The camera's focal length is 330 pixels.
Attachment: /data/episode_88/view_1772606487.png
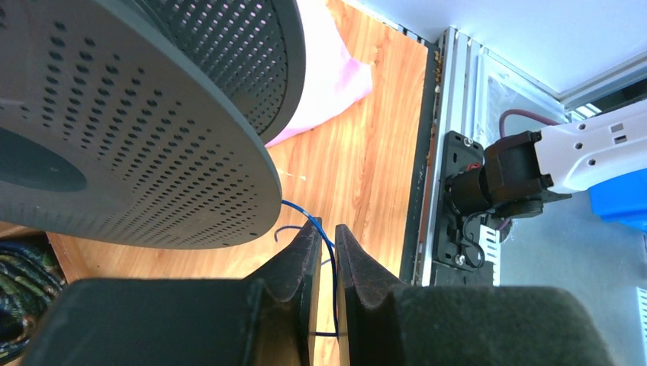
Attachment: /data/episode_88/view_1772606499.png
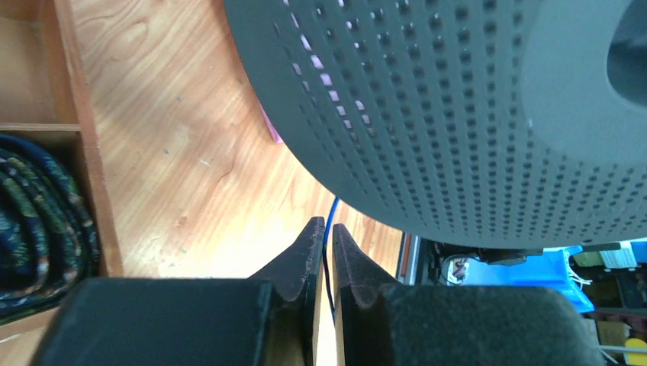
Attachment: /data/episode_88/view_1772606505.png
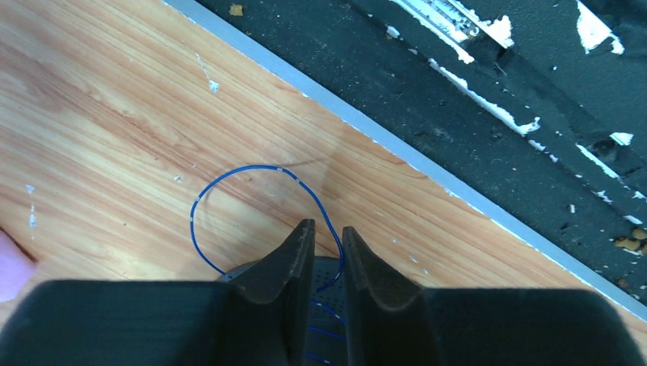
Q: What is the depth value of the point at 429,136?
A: 15.0 cm
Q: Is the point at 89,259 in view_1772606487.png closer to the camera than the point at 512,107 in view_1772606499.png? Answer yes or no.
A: no
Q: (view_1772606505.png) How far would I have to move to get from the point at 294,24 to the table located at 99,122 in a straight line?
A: 10.5 cm
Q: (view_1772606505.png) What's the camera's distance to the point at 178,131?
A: 15.2 cm
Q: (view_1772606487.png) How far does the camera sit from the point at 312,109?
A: 39.0 cm
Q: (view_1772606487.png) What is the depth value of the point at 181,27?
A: 12.7 cm
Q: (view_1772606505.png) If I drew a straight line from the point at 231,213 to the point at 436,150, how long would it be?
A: 10.9 cm
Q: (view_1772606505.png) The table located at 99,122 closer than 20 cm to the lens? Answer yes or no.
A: yes
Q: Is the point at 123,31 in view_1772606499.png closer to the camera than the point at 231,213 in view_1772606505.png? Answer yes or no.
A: no
